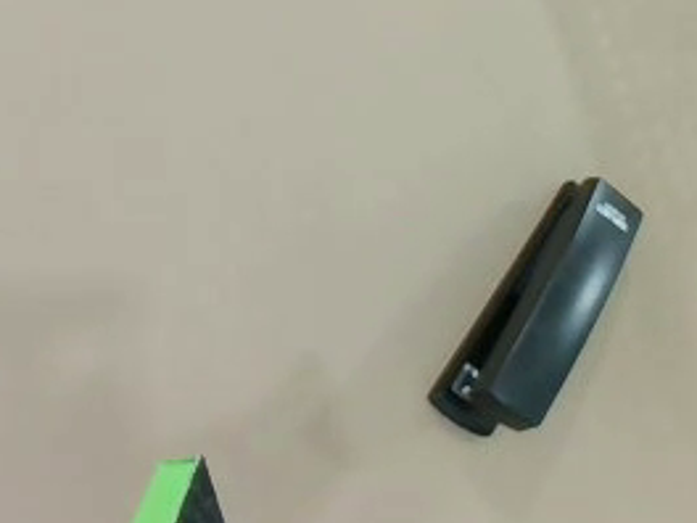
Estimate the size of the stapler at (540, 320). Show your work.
True size ≈ 12.0 cm
Endpoints: (470, 431), (621, 195)
Size in pixels = √((621 - 470)² + (431 - 195)²) = 280 px
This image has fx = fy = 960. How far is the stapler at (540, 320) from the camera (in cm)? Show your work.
Distance from the camera = focal length · true size / size in pixels = 960 · 12.0 / 280 = 41.1 cm
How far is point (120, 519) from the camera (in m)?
0.367
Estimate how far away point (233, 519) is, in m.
0.378
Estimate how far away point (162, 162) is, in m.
0.393
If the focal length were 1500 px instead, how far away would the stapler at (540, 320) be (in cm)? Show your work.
Distance from the camera = focal length · true size / size in pixels = 1500 · 12.0 / 280 = 64.3 cm
